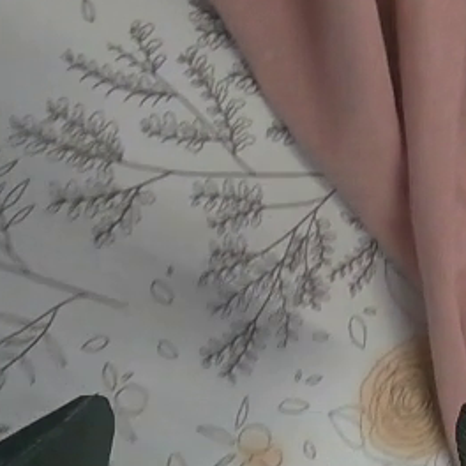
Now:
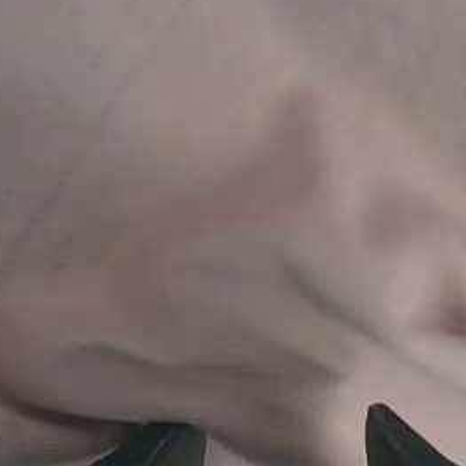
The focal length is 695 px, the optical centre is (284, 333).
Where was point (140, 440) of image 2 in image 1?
on the gripper
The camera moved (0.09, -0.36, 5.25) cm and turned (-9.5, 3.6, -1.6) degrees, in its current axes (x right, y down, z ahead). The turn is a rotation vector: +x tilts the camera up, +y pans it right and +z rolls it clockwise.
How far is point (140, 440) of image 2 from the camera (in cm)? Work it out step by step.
In image 1: it moves with the camera, so can't triangulate
Estimated depth ≈ 11.6 cm
